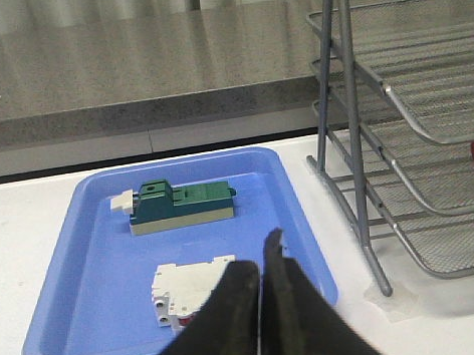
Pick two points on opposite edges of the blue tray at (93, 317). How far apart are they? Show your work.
Real size ≈ 26.7 cm
Edge pixels: (42, 290), (302, 212)
Size in the image = √((302 - 42)² + (290 - 212)²) = 271 px
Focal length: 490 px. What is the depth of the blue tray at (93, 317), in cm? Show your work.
Depth = focal length · real size / size in the image = 490 · 26.7 / 271 = 48.3 cm
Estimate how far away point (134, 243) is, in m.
0.56
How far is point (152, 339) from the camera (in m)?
0.43
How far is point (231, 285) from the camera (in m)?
0.10
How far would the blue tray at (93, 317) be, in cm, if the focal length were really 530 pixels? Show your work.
Depth = focal length · real size / size in the image = 530 · 26.7 / 271 = 52.2 cm
